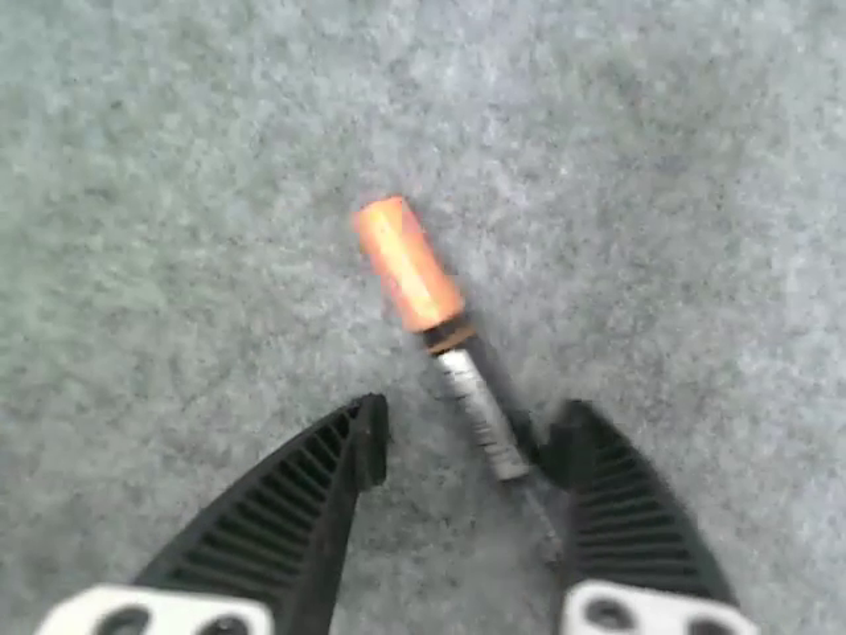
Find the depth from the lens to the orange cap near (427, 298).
It's 104mm away.

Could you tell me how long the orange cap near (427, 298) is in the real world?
Roughly 24mm.

